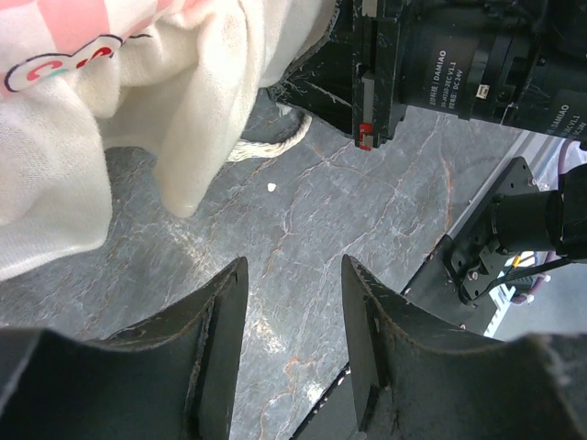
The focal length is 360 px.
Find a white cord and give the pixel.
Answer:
(271, 148)

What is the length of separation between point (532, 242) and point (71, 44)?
404 mm

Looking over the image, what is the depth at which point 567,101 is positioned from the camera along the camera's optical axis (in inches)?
6.09

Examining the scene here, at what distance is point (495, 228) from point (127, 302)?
36.0cm

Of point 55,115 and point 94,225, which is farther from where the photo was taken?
point 94,225

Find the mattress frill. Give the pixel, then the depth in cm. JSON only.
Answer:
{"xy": [93, 110], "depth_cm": 12.2}

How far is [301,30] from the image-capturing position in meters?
0.190

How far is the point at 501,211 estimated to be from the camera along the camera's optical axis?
1.258ft

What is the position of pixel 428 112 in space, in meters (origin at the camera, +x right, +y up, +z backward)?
(0.134, 0.113, -0.371)

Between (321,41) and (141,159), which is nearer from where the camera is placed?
(321,41)

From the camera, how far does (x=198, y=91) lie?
126 millimetres

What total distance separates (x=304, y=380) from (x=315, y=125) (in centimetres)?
20.0

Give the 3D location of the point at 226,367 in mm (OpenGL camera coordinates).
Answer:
(-21, -42, -104)

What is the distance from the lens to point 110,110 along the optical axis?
0.416 ft

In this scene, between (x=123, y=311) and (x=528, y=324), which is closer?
(x=123, y=311)

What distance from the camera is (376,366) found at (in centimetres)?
8.6

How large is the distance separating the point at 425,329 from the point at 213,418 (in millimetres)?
56

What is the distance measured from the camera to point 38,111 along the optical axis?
10.4 cm

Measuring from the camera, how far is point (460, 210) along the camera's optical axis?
385 mm
